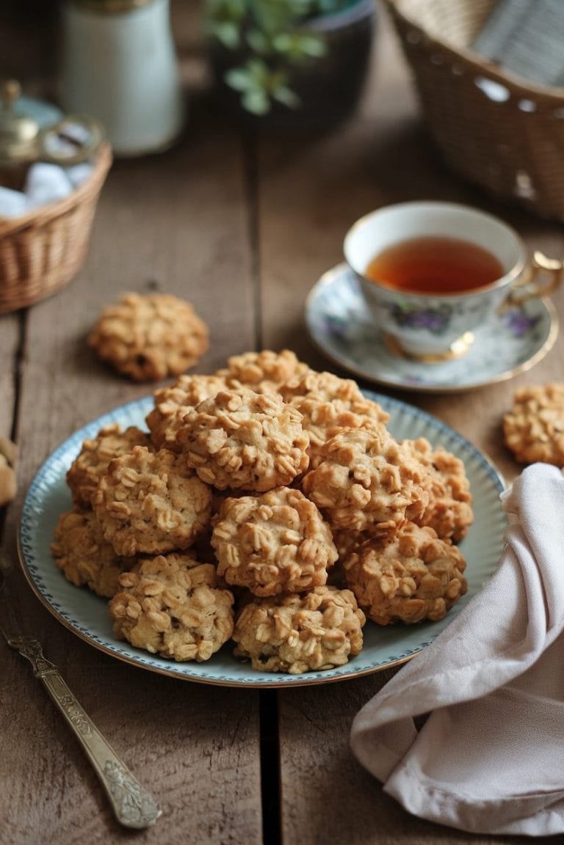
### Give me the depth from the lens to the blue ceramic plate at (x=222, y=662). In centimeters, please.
72.3 cm

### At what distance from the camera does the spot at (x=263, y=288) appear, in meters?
1.036 m

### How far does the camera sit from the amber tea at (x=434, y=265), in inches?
38.0 in

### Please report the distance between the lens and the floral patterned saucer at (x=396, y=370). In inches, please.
37.0 in

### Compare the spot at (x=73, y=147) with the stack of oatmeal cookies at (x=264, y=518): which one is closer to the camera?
the stack of oatmeal cookies at (x=264, y=518)

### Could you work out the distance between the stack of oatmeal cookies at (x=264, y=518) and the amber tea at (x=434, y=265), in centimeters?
30.3 cm

